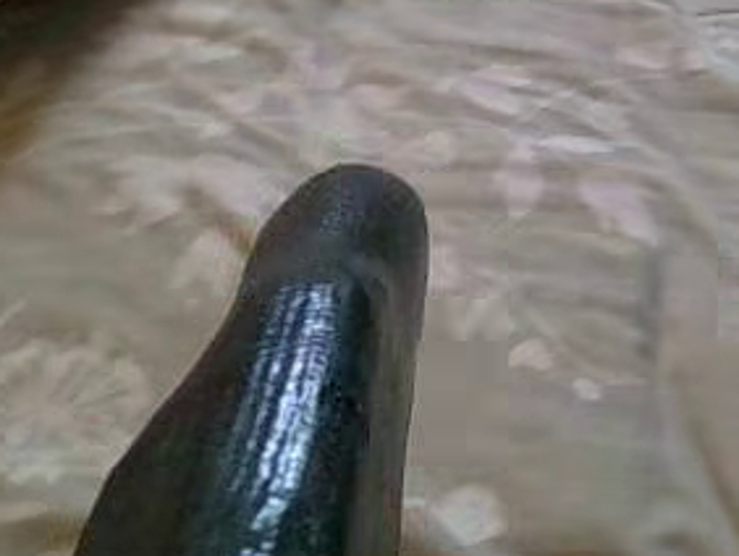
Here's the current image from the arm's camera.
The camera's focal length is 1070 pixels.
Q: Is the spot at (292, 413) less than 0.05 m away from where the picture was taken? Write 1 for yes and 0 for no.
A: 0
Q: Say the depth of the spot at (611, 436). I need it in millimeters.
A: 364 mm
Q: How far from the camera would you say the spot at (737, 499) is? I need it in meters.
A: 0.348 m
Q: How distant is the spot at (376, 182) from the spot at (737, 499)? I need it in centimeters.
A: 28.9 cm
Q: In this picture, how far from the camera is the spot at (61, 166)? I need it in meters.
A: 0.439 m
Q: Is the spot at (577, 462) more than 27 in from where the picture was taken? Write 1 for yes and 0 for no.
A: 0
